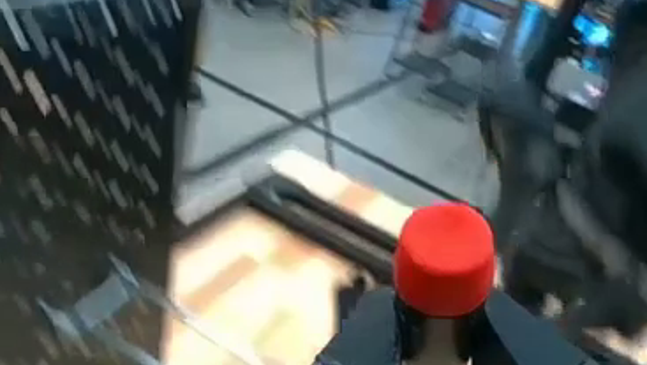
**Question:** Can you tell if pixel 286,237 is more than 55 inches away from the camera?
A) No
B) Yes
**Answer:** A

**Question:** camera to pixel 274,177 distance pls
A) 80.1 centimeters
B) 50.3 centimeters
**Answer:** A

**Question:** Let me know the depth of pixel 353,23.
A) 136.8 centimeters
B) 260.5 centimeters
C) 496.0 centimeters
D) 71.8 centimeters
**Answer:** C

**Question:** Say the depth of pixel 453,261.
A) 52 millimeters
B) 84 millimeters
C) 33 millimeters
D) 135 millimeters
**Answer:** B

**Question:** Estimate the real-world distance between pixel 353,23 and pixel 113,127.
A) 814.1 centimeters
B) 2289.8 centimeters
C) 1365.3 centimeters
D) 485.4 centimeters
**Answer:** D

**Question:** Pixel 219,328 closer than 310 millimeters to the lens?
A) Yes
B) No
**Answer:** B

